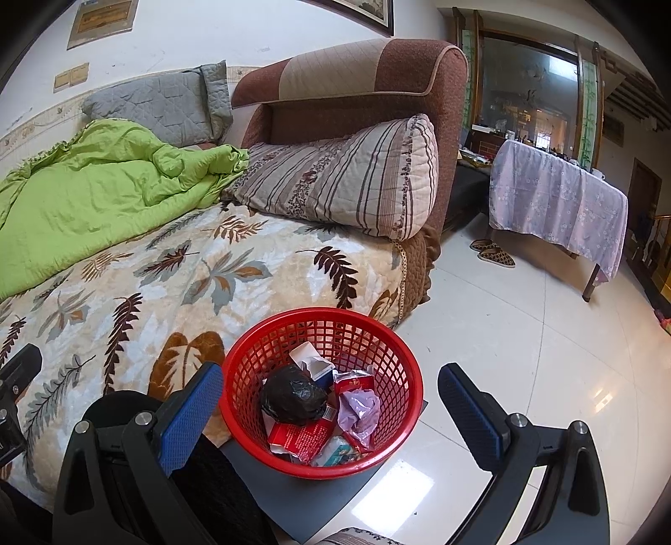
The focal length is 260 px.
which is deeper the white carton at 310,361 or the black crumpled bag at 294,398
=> the white carton
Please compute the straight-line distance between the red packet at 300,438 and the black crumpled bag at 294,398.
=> ~7.5 centimeters
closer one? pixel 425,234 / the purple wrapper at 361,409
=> the purple wrapper at 361,409
